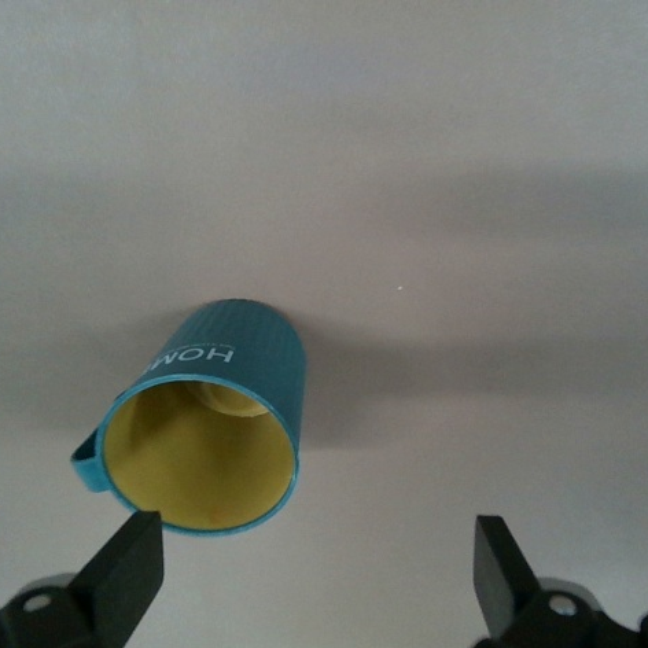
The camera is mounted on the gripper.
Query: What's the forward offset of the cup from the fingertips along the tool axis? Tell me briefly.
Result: Around 11.9 cm to go.
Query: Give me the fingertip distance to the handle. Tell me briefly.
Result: It measures 13.8 cm.
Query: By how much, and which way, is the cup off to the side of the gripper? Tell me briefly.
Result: I'd say 7.5 cm to the left.
